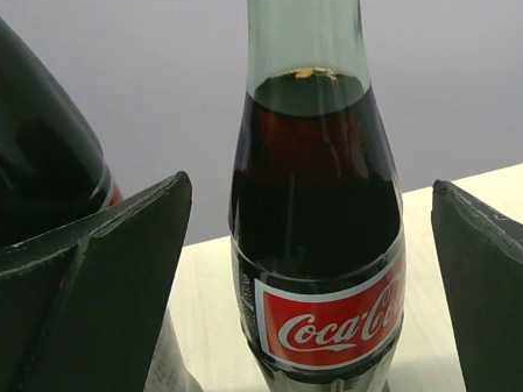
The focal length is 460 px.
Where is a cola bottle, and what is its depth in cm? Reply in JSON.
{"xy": [315, 207], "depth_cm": 11.6}
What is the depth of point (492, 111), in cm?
47.2
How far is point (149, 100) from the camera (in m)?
0.42
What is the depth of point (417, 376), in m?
0.25
